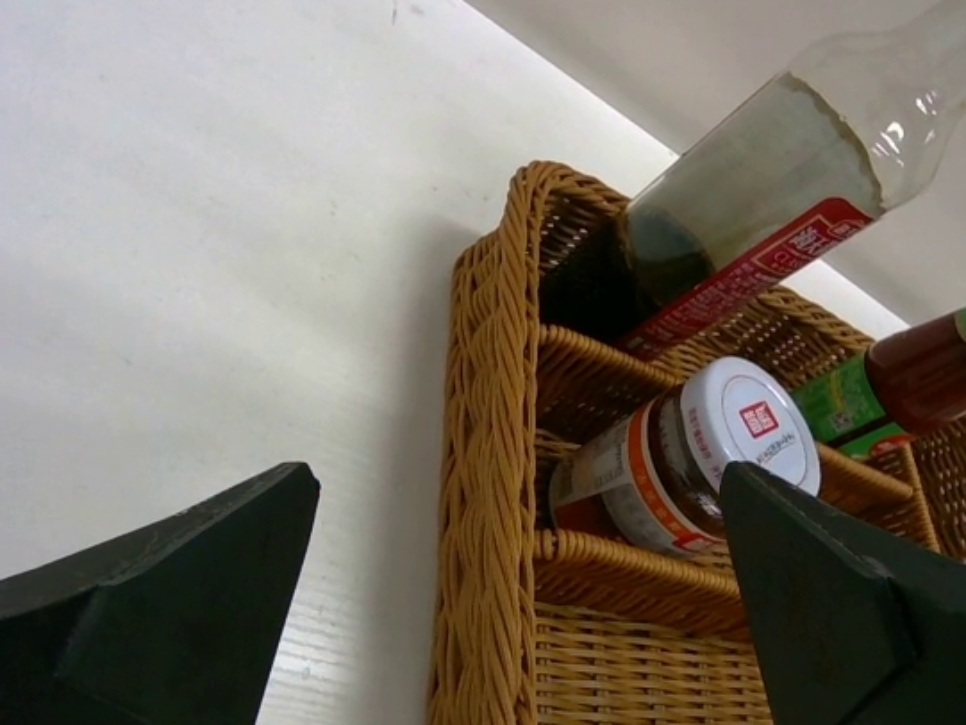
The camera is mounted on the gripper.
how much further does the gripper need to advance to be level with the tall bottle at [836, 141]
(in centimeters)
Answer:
12.8 centimetres
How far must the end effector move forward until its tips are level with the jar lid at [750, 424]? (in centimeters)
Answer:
6.7 centimetres
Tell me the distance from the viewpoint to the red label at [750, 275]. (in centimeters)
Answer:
26.3 centimetres
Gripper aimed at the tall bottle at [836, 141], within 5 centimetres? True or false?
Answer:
false
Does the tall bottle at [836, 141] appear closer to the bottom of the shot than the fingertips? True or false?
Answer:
false
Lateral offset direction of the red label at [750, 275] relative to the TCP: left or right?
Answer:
right
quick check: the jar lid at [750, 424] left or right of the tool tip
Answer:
right
